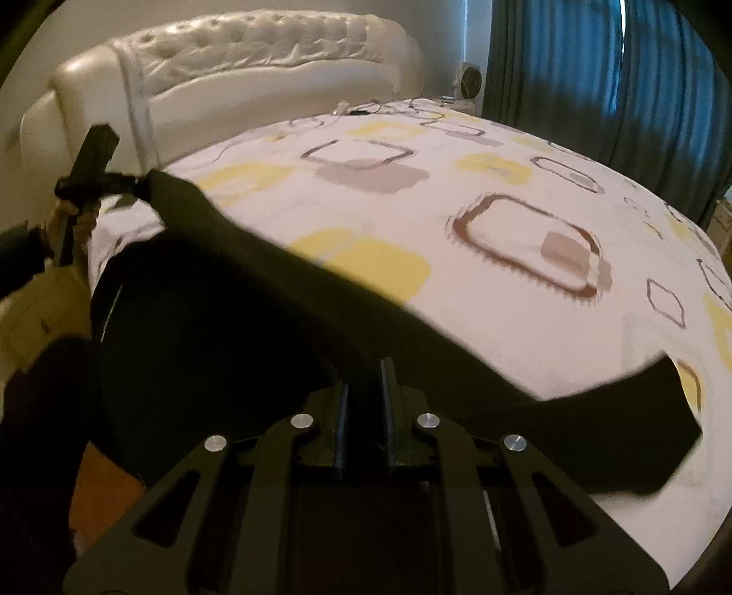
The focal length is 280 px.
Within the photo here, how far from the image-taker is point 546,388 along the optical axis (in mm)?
206

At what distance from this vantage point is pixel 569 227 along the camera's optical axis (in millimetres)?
405

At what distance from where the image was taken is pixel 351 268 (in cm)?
32.3

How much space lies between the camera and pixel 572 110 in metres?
1.622

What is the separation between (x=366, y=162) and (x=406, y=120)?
1.886 ft

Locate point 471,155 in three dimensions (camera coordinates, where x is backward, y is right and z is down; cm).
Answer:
(-64.5, 27.9, -37.0)

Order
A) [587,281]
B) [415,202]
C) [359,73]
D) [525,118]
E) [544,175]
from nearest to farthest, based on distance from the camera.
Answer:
[587,281] → [415,202] → [544,175] → [359,73] → [525,118]

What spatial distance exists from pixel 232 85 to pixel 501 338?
1.053 meters

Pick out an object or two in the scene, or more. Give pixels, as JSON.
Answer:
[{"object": "padded headboard", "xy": [256, 51]}]

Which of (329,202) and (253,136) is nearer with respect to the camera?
(329,202)

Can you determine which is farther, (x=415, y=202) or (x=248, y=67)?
(x=248, y=67)

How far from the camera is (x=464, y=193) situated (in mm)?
471

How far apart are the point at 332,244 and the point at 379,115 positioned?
93.4 centimetres

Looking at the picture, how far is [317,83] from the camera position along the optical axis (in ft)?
2.989

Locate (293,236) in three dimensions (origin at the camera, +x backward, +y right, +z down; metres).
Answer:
(-0.377, -0.101, -0.082)

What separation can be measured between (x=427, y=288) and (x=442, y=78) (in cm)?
236.0

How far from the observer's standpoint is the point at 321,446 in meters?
0.069

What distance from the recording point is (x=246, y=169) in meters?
0.592
